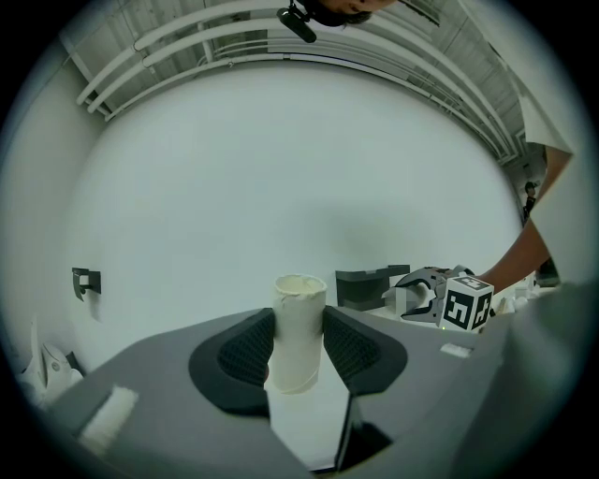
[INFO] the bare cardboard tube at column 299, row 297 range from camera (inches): 3.8
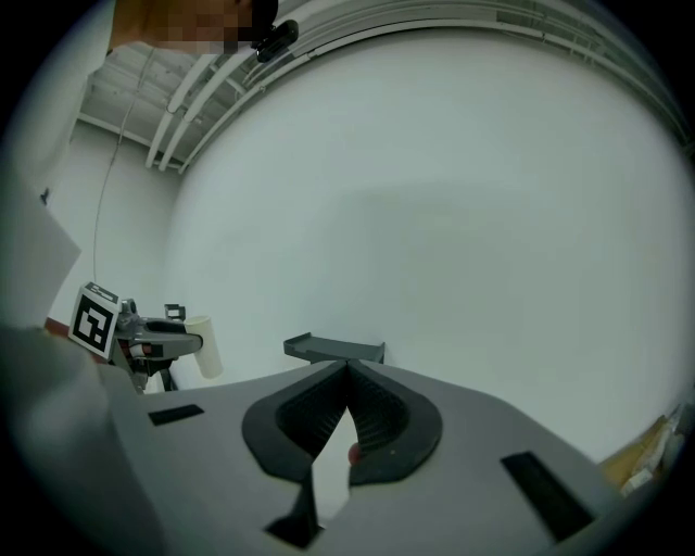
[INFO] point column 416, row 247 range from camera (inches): 11.0
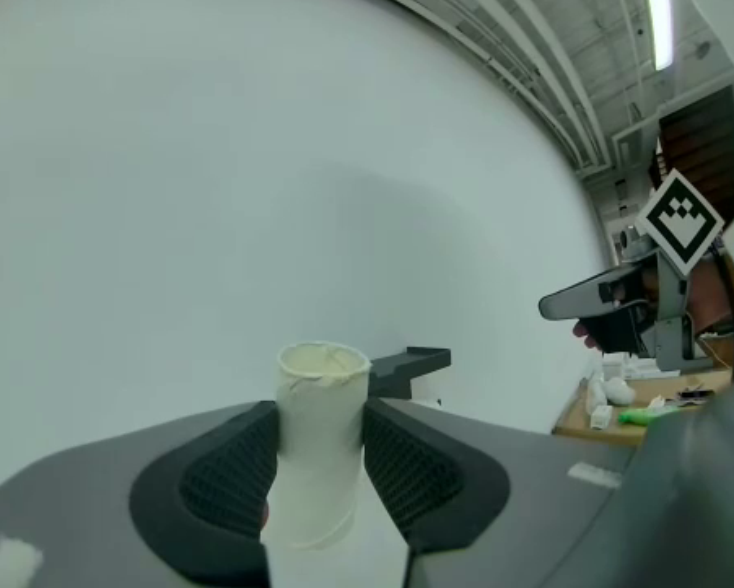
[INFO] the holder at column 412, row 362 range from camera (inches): 11.9
